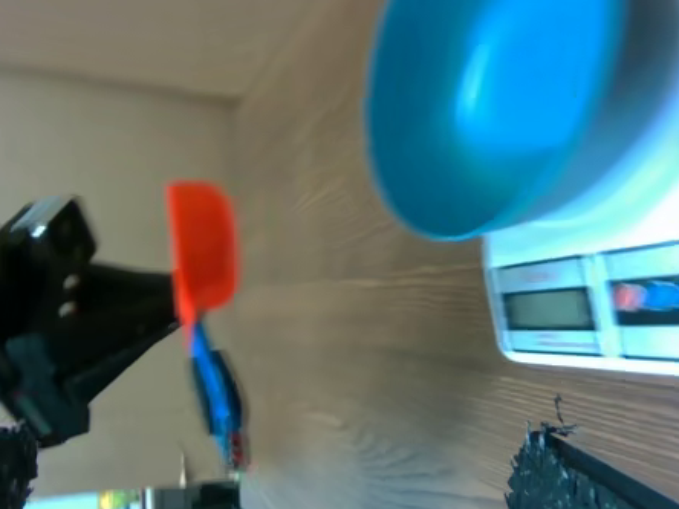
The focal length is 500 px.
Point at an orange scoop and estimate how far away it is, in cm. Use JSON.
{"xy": [199, 207], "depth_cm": 21.6}
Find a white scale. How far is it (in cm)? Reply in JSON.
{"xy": [627, 277], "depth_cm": 24.5}
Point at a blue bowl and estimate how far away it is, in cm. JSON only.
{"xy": [491, 68], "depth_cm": 30.1}
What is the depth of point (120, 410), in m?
0.927
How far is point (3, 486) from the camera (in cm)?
8.3
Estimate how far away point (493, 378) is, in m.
0.352
